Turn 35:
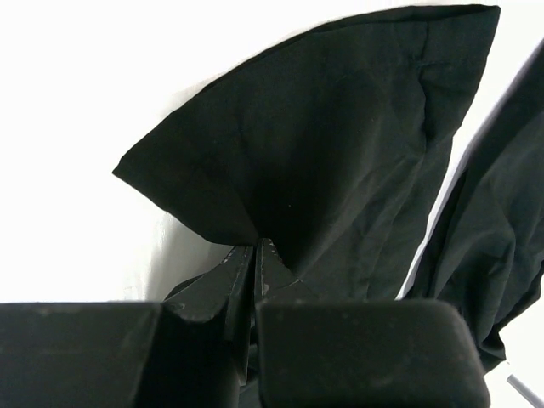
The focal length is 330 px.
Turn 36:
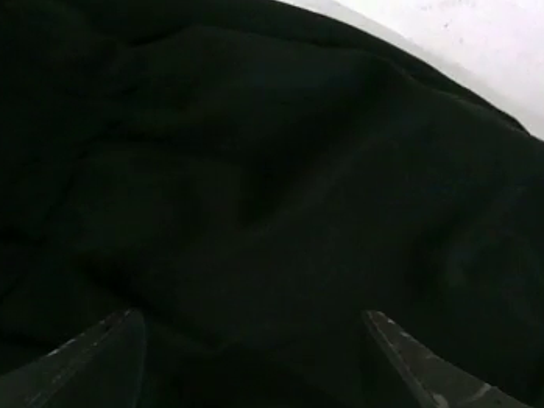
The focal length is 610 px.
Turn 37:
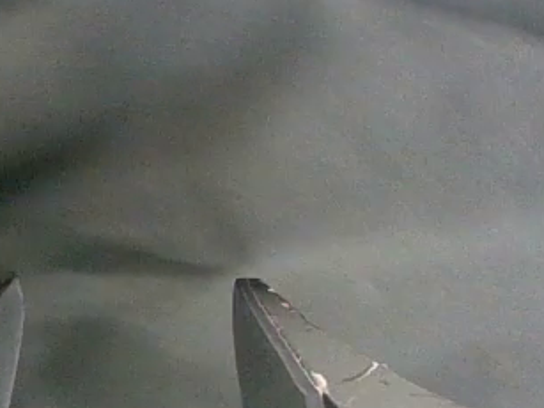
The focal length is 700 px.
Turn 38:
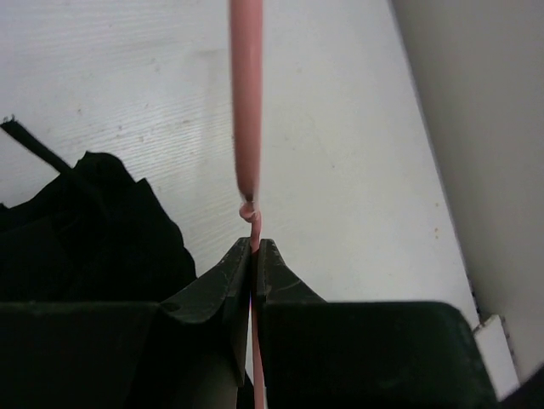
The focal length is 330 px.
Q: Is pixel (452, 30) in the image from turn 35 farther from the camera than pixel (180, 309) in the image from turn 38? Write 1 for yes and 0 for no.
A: 1
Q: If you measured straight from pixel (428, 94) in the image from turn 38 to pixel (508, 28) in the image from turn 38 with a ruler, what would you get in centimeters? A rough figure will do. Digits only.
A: 11
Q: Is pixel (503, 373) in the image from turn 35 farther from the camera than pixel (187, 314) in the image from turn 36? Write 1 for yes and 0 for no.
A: 1
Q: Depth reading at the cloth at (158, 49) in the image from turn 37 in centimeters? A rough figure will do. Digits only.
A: 14
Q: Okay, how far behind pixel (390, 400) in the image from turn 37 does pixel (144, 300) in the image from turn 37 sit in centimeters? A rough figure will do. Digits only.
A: 7
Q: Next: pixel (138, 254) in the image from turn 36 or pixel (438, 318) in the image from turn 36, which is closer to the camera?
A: pixel (138, 254) in the image from turn 36
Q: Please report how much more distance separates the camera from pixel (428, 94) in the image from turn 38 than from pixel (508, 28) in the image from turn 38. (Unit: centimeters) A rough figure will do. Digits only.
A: 9
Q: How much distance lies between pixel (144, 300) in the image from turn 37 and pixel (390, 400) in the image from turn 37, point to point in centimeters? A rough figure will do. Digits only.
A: 8
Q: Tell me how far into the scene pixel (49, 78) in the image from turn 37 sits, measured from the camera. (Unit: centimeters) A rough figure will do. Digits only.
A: 13
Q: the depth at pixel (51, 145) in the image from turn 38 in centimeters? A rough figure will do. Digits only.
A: 25
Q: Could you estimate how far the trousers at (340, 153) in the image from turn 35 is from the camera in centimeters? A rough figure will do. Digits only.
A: 17
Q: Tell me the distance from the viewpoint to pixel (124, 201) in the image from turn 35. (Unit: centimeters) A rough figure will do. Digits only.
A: 15
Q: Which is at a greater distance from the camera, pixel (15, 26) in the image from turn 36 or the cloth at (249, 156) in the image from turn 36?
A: cloth at (249, 156) in the image from turn 36
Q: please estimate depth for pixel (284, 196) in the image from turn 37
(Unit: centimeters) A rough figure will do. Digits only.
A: 16
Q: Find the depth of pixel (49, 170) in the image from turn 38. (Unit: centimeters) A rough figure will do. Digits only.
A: 25
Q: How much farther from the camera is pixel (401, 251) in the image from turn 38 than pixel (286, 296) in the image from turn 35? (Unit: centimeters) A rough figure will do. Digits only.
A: 35
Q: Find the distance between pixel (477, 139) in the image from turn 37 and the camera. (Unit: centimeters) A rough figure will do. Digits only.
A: 19
